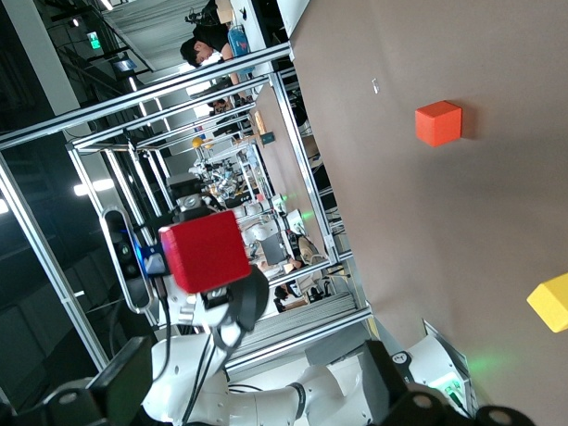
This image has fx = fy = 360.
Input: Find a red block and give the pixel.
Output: <205, 251>
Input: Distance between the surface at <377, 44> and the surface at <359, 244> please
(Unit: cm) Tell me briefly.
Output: Around 87.1 cm.
